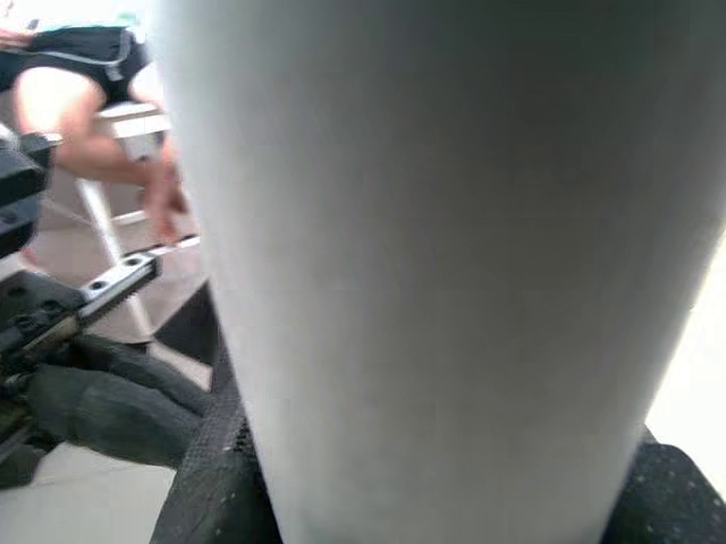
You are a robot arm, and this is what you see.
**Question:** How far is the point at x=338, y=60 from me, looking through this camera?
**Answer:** 3.9 cm

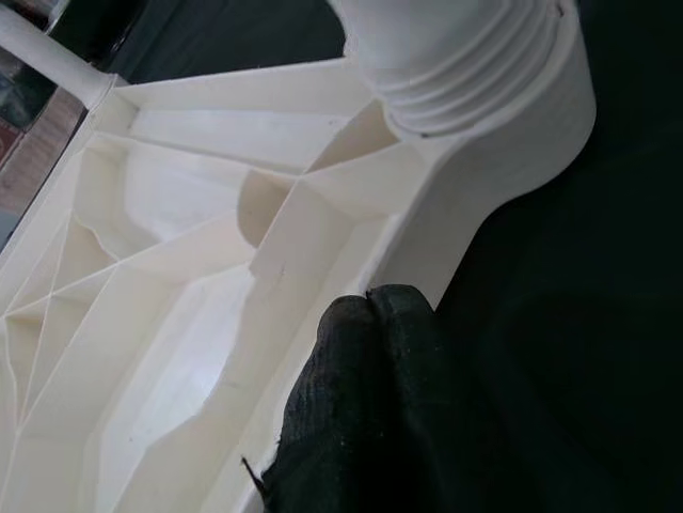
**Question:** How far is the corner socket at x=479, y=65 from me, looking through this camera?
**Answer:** 9.1 cm

